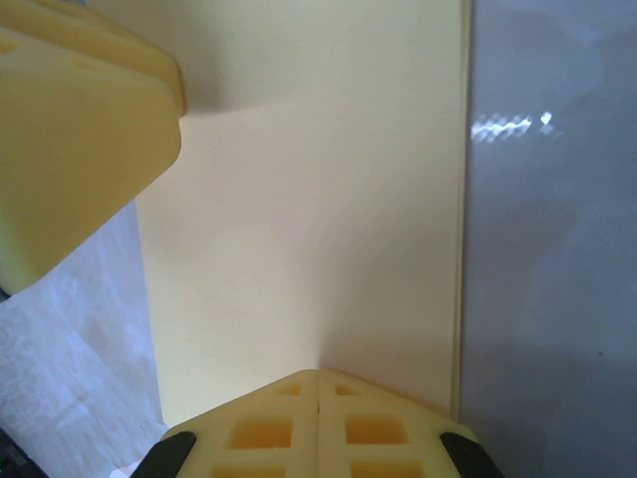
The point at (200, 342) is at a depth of 11.9 centimetres.
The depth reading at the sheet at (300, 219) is 8.2 centimetres.
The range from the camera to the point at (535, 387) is 6.3 centimetres.
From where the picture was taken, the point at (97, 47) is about 7.3 centimetres away.
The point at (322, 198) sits 7.7 centimetres from the camera.
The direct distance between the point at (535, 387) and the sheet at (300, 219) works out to 5.2 centimetres.
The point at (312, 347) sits 9.1 centimetres from the camera.
